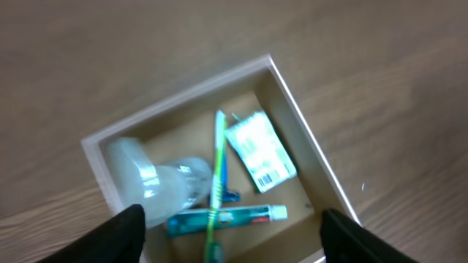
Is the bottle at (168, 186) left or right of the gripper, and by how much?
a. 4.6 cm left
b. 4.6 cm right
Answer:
a.
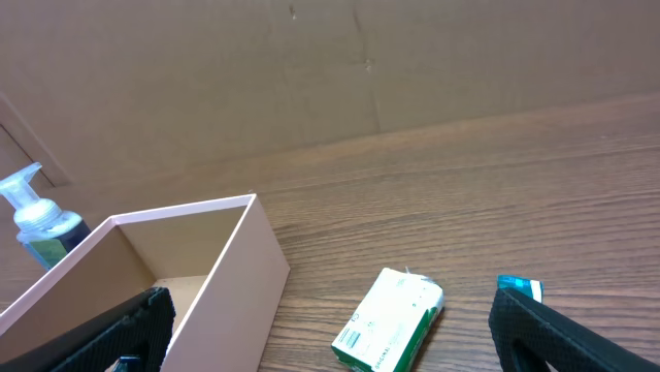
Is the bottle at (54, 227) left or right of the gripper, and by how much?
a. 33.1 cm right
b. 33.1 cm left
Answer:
b.
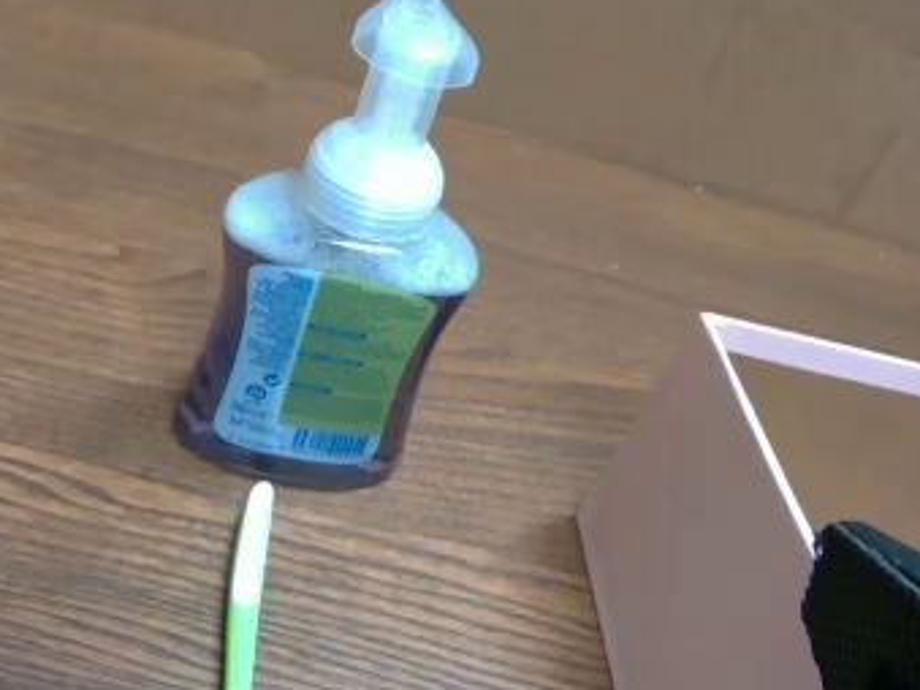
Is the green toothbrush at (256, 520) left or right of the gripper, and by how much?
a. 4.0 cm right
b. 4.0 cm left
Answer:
b.
